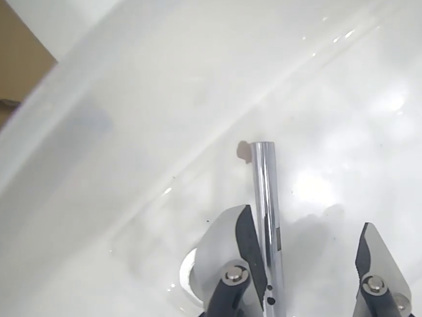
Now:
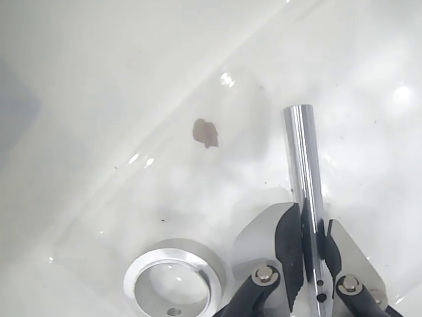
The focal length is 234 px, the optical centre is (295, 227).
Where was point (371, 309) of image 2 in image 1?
on the gripper
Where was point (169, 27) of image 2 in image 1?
[224, 70]
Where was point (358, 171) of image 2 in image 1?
[366, 184]
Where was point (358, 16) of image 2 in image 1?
[368, 64]
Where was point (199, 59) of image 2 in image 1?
[245, 96]
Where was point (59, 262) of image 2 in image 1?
[117, 255]
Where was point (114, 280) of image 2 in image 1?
[162, 271]
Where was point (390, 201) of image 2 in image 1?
[392, 209]
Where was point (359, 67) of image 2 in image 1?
[368, 103]
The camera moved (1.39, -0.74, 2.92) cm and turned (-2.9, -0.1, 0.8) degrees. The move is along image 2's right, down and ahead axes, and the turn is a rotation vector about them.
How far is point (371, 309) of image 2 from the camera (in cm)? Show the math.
Same point in image 1: it moves with the camera, so can't triangulate
Depth by eye ≈ 8.1 cm
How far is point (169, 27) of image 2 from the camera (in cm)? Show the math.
Same point in image 1: (224, 70)
Lens distortion: too large to triangulate
Depth by eye ≈ 10.0 cm
